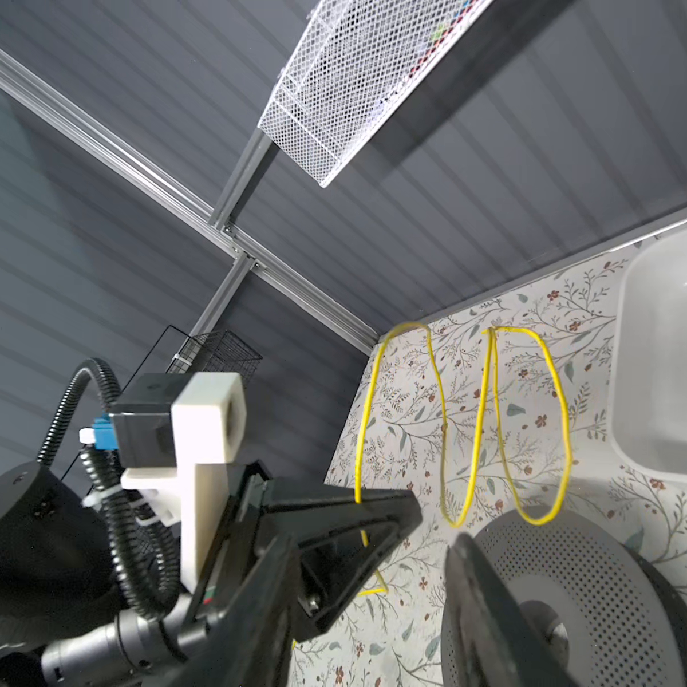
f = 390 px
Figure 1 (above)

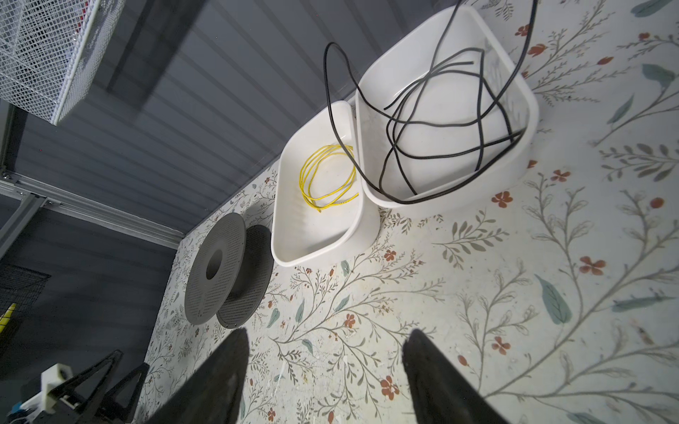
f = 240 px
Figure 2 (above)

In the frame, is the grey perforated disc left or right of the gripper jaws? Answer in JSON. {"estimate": "left"}
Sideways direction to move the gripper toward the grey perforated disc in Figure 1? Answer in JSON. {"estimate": "right"}
